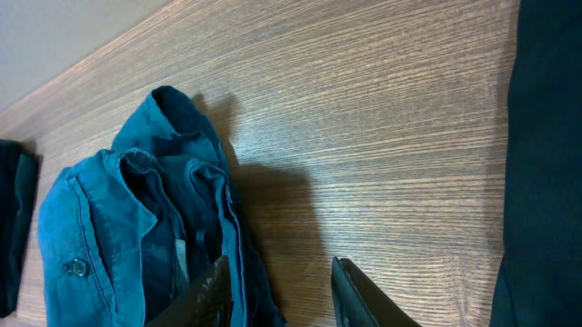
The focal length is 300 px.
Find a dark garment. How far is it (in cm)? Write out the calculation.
Position in the image: (19, 167)
Endpoints: (19, 144), (19, 290)
Span in the image = 290 − 144 = 146 px
Actual span ≈ 23.5 cm
Depth = focal length × actual span ÷ span in the image = 300 × 23.5 ÷ 146 = 48.3 cm
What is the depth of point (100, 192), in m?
0.224
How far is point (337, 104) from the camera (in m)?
0.212
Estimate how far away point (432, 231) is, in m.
0.169
